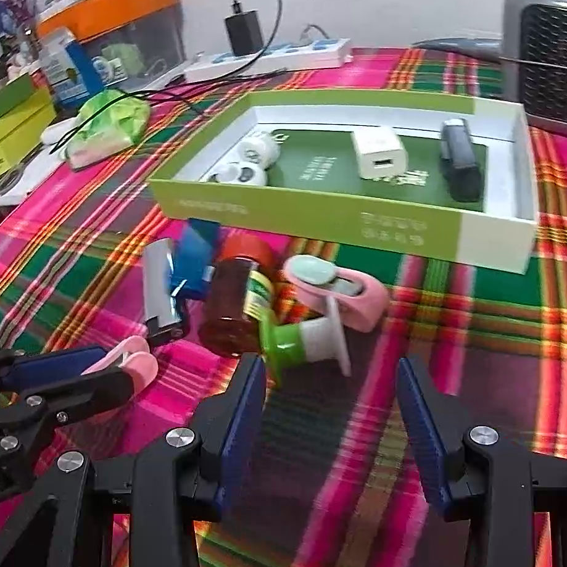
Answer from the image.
- Looking from the camera, where would a wedge on the brown bottle at 242,284 stop it from drifting sideways into the white charger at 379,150, right or left?
A: right
B: left
- A
- With a horizontal ruler's zero at the left edge of the photo, which has the smaller reading, the brown bottle at 242,284 or the white charger?
A: the brown bottle
B: the white charger
- A
- If the rule is 'grab the white charger unless it is closer to the camera than the brown bottle at 242,284', should the white charger be grabbed?
A: yes
B: no
- A
- Would an on-camera flash light the brown bottle at 242,284 less strongly than the white charger?
A: no
B: yes
- A
